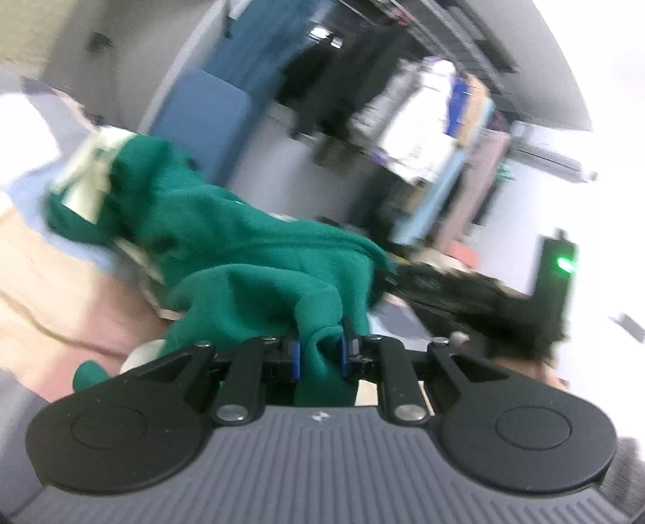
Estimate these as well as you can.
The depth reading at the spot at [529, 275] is 202 centimetres.
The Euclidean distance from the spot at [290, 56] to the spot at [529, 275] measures 259 centimetres.
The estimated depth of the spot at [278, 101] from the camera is 210 centimetres.
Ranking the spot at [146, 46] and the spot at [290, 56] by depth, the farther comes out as the spot at [290, 56].
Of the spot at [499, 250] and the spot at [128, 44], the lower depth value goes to the spot at [128, 44].
